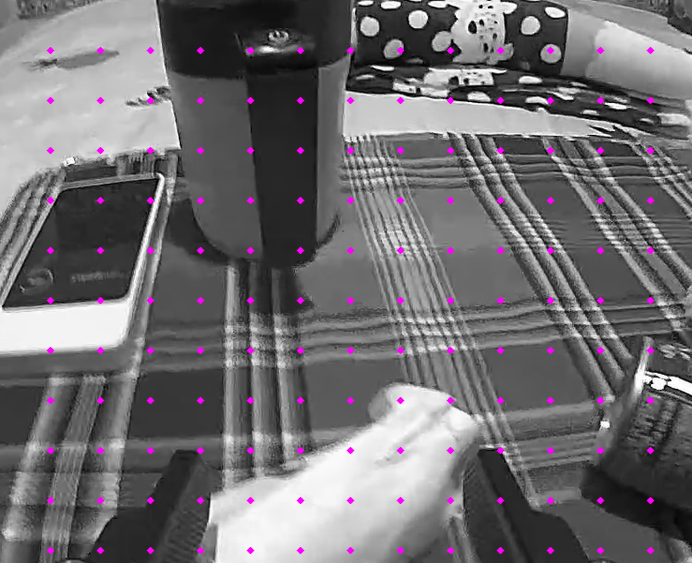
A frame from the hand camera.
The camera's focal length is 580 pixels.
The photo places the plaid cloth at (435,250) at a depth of 11.1 inches.
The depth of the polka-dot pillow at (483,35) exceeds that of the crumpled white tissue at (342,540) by 19.6 inches.
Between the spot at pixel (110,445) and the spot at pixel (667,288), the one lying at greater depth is the spot at pixel (667,288).
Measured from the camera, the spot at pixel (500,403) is 8.2 inches away.
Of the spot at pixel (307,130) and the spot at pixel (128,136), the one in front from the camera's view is the spot at pixel (307,130).
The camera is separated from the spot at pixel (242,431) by 7.7 inches.
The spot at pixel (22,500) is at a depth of 6.5 inches.
